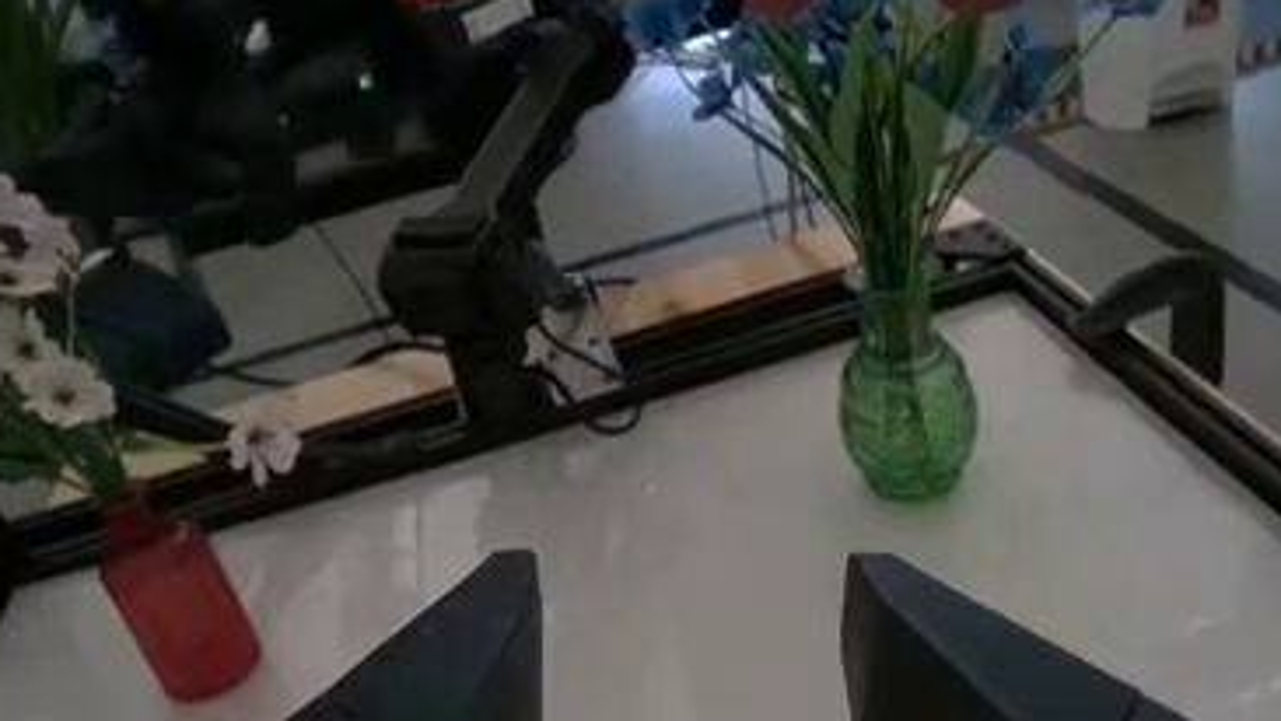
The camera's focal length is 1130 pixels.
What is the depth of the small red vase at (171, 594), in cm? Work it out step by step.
Real size ≈ 5.8 cm
Edges: (124, 621), (222, 567)
Size in the image = sqrt((222 - 124)^2 + (621 - 567)^2) = 112 px
Distance from the camera = focal length * real size / size in the image = 1130 * 5.8 / 112 = 58.5 cm
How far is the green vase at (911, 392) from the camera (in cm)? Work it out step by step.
Real size ≈ 7.2 cm
Edges: (841, 392), (974, 392)
Size in the image = 974 - 841 = 133 px
Distance from the camera = focal length * real size / size in the image = 1130 * 7.2 / 133 = 61.2 cm
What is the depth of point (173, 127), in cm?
53.4
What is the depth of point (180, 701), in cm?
63.2
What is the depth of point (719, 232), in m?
2.878
